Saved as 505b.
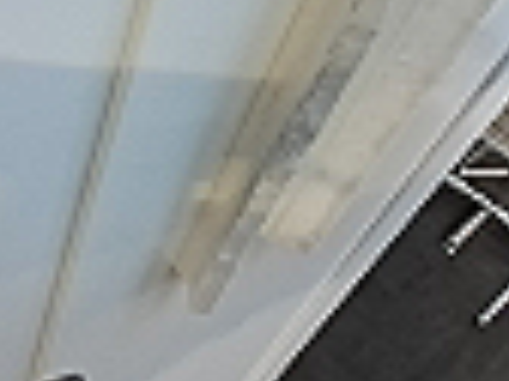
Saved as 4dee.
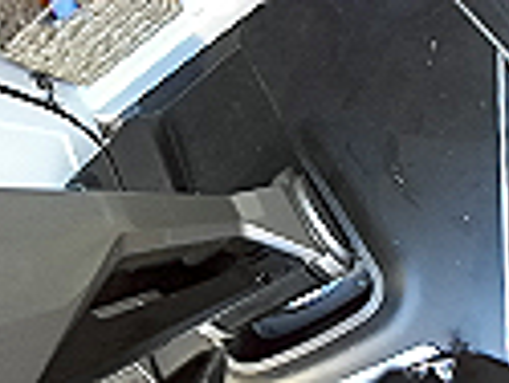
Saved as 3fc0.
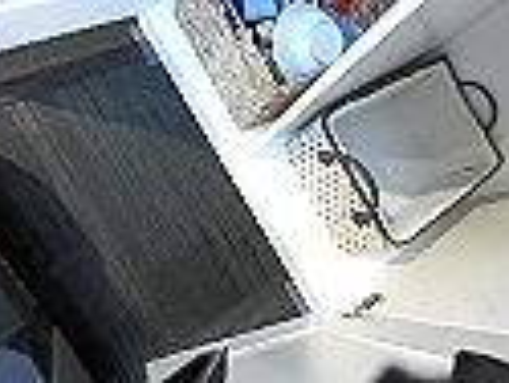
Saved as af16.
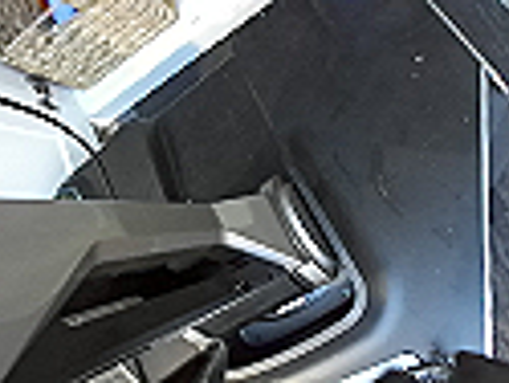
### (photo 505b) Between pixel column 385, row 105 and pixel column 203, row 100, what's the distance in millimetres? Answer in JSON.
{"value_mm": 101}

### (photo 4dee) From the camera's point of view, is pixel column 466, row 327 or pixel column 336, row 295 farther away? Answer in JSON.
{"value": "pixel column 336, row 295"}

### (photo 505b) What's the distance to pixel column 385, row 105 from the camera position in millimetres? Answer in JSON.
{"value_mm": 264}

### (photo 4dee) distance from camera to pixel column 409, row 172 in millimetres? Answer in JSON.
{"value_mm": 376}

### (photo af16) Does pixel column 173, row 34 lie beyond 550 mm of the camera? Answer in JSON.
{"value": true}

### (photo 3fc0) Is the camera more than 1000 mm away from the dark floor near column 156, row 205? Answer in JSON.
{"value": false}

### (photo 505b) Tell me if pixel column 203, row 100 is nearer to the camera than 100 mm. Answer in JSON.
{"value": false}

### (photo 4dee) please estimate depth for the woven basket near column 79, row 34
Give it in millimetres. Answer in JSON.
{"value_mm": 719}

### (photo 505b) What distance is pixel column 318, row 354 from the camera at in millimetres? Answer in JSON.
{"value_mm": 1476}

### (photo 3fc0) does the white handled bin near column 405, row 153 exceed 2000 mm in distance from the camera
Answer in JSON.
{"value": false}

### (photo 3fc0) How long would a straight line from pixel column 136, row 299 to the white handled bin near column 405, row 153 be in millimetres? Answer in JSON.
{"value_mm": 717}

